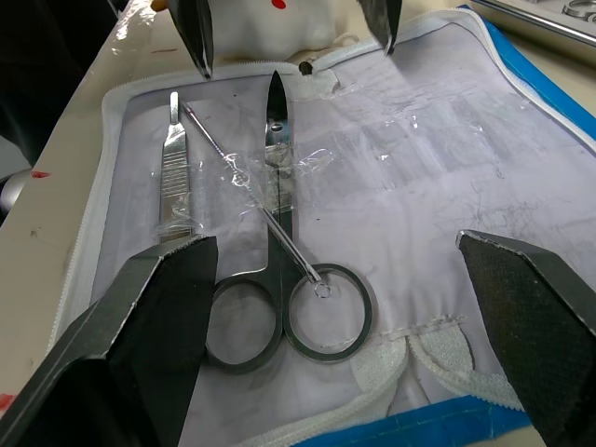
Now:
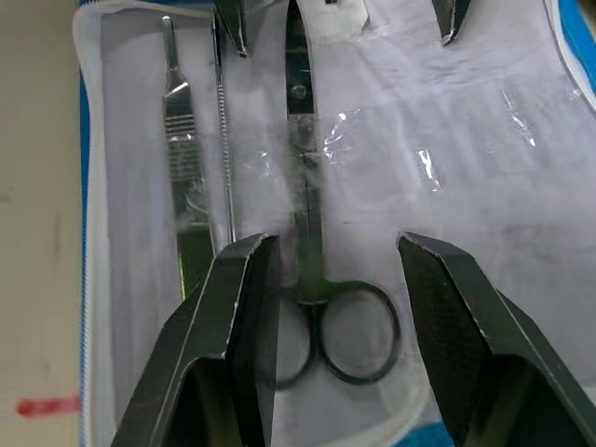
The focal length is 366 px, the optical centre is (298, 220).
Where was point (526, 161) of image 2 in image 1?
[488, 157]
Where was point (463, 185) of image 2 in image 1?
[428, 181]
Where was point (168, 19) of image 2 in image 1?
[175, 93]
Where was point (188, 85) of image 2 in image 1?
[185, 133]
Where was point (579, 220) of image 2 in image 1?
[551, 199]
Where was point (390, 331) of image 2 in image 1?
[362, 310]
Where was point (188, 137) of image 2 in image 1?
[180, 166]
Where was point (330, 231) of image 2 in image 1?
[301, 226]
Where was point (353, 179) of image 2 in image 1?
[323, 185]
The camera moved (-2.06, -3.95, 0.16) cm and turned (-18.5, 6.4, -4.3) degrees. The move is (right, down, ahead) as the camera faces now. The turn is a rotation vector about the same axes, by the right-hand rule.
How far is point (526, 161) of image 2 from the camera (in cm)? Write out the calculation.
Match in image 1: (488, 157)
Lens distortion: small
Corrected for the turn = (488, 157) rotated by (18.5, -6.4, 4.3) degrees = (464, 45)
Disparity in y = 45 − 161 = -116 px
Pixels from centre = 45 − 220 = -175 px
Depth = (focal length × move down − pixels from centre × move ahead) / disparity = (366 × (-3.95) − (-175) × 0.16) / (-116) = (-1445.7 − (-28)) / (-116) = -1417.7 / (-116) = 12.2 cm
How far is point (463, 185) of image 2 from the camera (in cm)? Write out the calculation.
Match in image 1: (428, 181)
Lens distortion: small
Corrected for the turn = (428, 181) rotated by (18.5, -6.4, 4.3) degrees = (400, 66)
Disparity in y = 66 − 185 = -119 px
Pixels from centre = 66 − 220 = -154 px
Depth = (focal length × move down − pixels from centre × move ahead) / disparity = (366 × (-3.95) − (-154) × 0.16) / (-119) = (-1445.7 − (-24.64)) / (-119) = -1421.06 / (-119) = 11.9 cm
